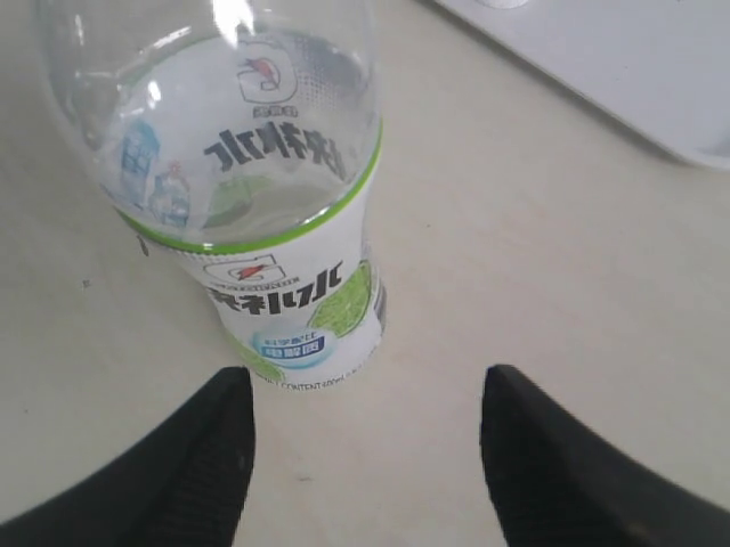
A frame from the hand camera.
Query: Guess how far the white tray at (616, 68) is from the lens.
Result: about 31.8 centimetres
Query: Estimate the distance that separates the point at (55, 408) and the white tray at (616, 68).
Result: about 33.4 centimetres
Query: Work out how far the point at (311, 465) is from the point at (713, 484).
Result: about 15.8 centimetres
